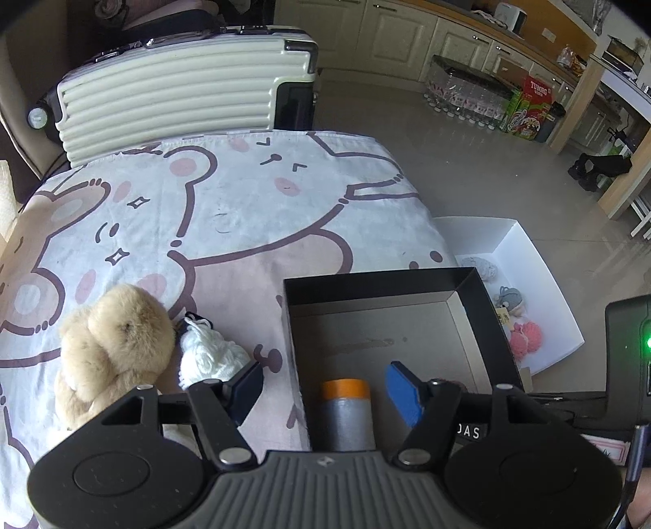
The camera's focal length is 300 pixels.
Q1. What depth does the camera see the surface at (548, 311) at, in centimeters? Number only.
A1. 50.7

Q2. Determine whether the surface at (142, 181) or the surface at (318, 397) is closer to the camera.
A2. surface at (318, 397)

Q3. How far away from the viewer does the surface at (283, 126) sit, in centimeters? Number only.
A3. 49.5

Q4. Work out whether the surface at (311, 337) or the surface at (282, 512) is the more distant one.
A4. surface at (311, 337)

Q5. Given 25 centimetres, is the surface at (570, 332) nearer the camera than that? Reply YES or NO.
A5. NO

Q6. Measure the straight-line distance from the surface at (318, 397) to the surface at (282, 512). Give it in centimeters. Number only.
A6. 20.5

Q7. Straight-line distance, the surface at (570, 332) to the surface at (548, 311), in centimeters? Number only.
A7. 6.9

